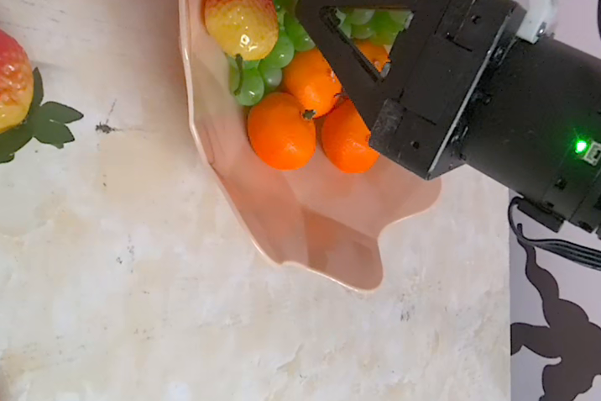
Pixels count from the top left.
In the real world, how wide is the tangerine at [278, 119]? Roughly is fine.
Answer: 3 centimeters
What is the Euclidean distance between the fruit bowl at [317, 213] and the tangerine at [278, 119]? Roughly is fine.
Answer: 6 centimeters
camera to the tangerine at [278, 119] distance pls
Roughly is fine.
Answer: 31 centimeters
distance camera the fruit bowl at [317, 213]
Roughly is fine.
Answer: 34 centimeters
